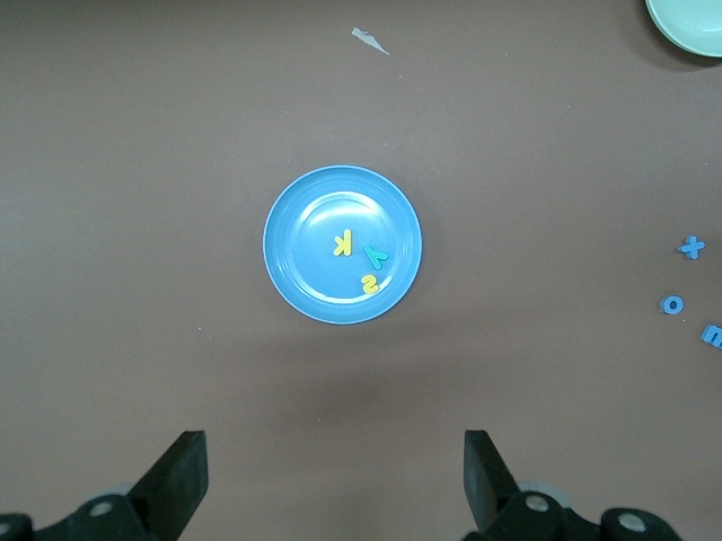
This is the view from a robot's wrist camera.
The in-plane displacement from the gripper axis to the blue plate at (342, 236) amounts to 1 inch left and 3 inches up.
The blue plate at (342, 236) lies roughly 16 inches from the fingertips.
